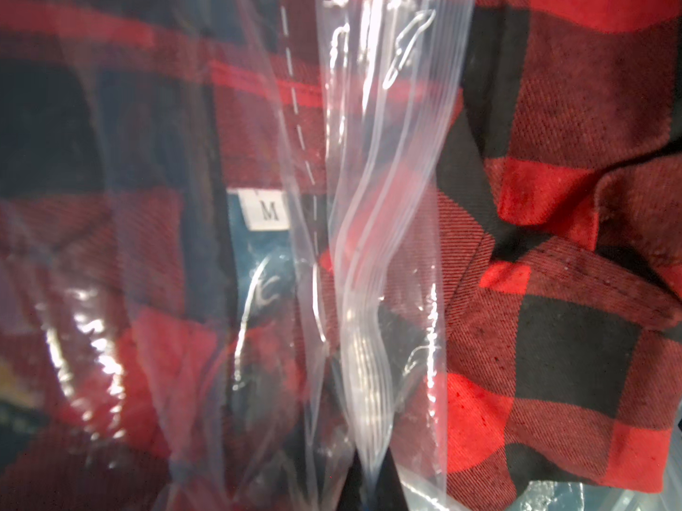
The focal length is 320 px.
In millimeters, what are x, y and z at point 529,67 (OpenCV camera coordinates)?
(55, -51, 86)

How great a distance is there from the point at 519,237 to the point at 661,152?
44mm

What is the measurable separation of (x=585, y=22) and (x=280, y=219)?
0.10 metres

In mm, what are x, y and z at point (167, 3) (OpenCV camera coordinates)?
(-35, -48, 69)

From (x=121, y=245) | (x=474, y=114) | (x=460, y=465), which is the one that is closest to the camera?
(x=121, y=245)

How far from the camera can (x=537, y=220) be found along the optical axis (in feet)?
0.32

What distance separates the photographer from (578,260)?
0.09 metres

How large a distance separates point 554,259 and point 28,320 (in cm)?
13.3

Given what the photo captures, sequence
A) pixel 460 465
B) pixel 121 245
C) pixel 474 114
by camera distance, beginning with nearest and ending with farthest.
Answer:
pixel 121 245 → pixel 474 114 → pixel 460 465

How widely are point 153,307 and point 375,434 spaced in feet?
0.21

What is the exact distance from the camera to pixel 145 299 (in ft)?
0.24

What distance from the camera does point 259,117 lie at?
7.7cm

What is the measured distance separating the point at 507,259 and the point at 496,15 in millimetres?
68

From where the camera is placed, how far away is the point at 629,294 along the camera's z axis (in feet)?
0.30

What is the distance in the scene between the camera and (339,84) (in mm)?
80

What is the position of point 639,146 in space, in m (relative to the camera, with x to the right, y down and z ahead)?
(0.087, -0.030, 0.083)

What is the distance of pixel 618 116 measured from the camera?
8.4 cm

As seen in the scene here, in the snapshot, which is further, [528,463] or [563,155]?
[528,463]

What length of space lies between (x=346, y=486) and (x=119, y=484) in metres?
0.05

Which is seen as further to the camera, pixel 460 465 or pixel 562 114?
pixel 460 465

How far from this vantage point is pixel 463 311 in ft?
0.34

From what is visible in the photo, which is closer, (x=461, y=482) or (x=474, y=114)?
(x=474, y=114)

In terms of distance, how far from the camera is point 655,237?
0.276ft
